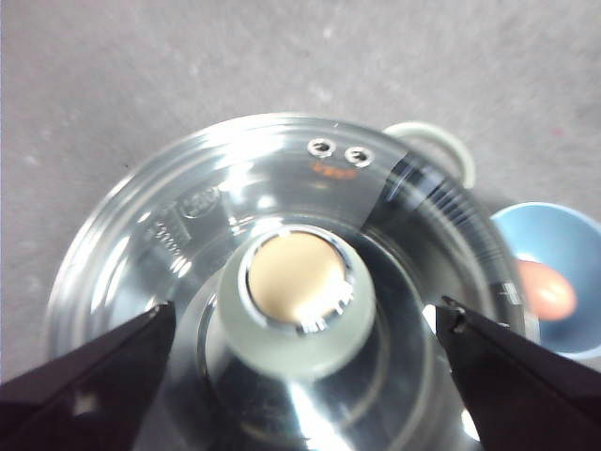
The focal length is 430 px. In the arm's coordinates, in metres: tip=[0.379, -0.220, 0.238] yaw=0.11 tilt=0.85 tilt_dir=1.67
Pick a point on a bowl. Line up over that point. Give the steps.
Bowl: pixel (573, 235)
Going straight down, the gripper lands at: (307, 338)
Gap right in the image ≈ 0.212 m
Gap up in the image ≈ 0.114 m
Image right, in the arm's axes = (cos(yaw), sin(yaw)) = (cos(0.11), sin(0.11)) = (0.994, 0.110)
Image up, in the arm's axes = (-sin(yaw), cos(yaw)) = (-0.110, 0.994)
Move = gap right * image right + gap up * image up = 0.212 * (0.994, 0.110) + 0.114 * (-0.110, 0.994) = (0.198, 0.137) m
Goal = tip + move = (0.379, -0.220) + (0.198, 0.137) = (0.577, -0.083) m
Distance to move = sqrt(0.198^2 + 0.137^2) = 0.241 m
Lined up already (within 0.02 m)? 0.241 >= 0.02, so no
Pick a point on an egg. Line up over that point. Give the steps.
Egg: pixel (547, 290)
Going straight down, the gripper lands at: (307, 338)
Gap right in the image ≈ 0.183 m
Gap up in the image ≈ 0.071 m
Image right, in the arm's axes = (cos(yaw), sin(yaw)) = (cos(0.11), sin(0.11)) = (0.994, 0.110)
Image up, in the arm's axes = (-sin(yaw), cos(yaw)) = (-0.110, 0.994)
Move = gap right * image right + gap up * image up = 0.183 * (0.994, 0.110) + 0.071 * (-0.110, 0.994) = (0.174, 0.091) m
Goal = tip + move = (0.379, -0.220) + (0.174, 0.091) = (0.553, -0.129) m
Distance to move = sqrt(0.174^2 + 0.091^2) = 0.196 m
Lined up already (within 0.02 m)? 0.196 >= 0.02, so no
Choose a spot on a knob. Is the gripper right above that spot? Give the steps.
Knob: pixel (296, 296)
Going straight down, the gripper lands at: (307, 338)
Gap right in the image ≈ -0.004 m
Gap up in the image ≈ 0.015 m
Image right, in the arm's axes = (cos(yaw), sin(yaw)) = (cos(0.11), sin(0.11)) = (0.994, 0.110)
Image up, in the arm's axes = (-sin(yaw), cos(yaw)) = (-0.110, 0.994)
Move = gap right * image right + gap up * image up = -0.004 * (0.994, 0.110) + 0.015 * (-0.110, 0.994) = (-0.006, 0.014) m
Goal = tip + move = (0.379, -0.220) + (-0.006, 0.014) = (0.373, -0.206) m
Distance to move = sqrt((-0.006)^2 + 0.014^2) = 0.015 m
Lined up (within 0.02 m)? 0.015 < 0.02, so yes
